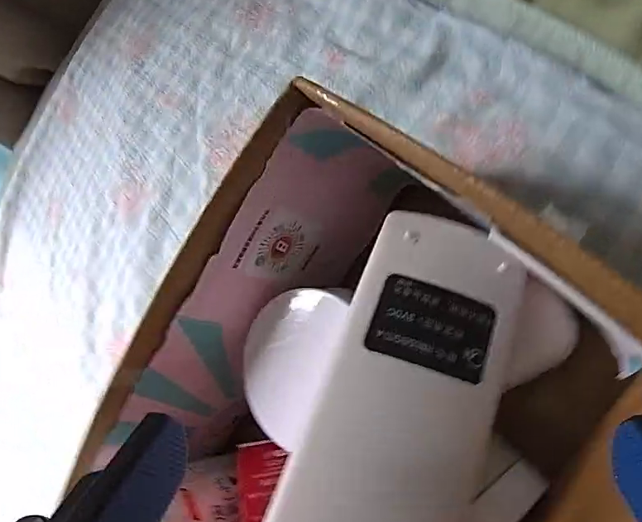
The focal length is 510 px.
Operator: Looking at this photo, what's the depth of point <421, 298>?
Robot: 6.6 inches
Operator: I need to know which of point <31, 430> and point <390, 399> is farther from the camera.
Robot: point <31, 430>
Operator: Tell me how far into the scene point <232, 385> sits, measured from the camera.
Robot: 9.5 inches
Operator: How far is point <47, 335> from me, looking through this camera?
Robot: 17.5 inches
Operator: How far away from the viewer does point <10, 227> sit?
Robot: 20.9 inches
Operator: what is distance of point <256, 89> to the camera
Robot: 12.9 inches
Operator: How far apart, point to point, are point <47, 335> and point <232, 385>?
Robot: 12.0 inches
